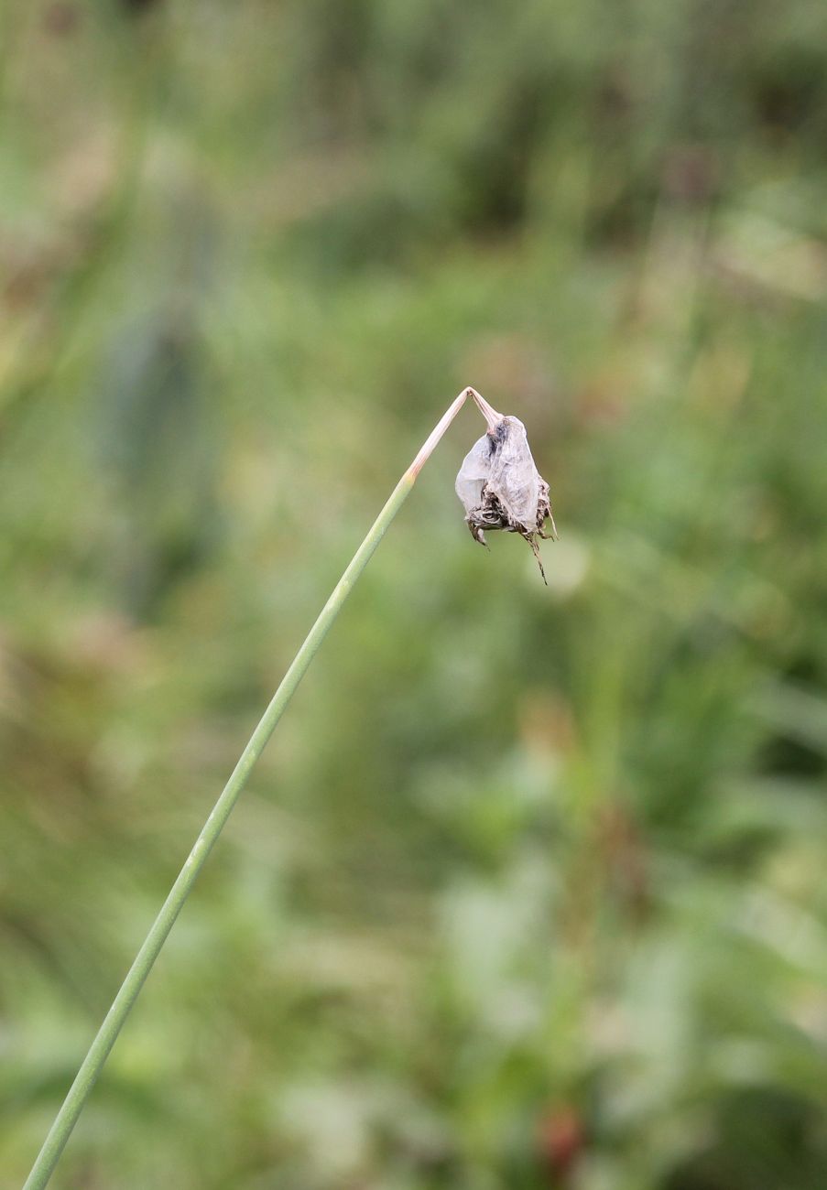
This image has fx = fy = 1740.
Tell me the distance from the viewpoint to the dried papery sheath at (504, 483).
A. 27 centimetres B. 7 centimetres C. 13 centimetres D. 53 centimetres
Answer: A
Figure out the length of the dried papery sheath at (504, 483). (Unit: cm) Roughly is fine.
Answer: 3 centimetres
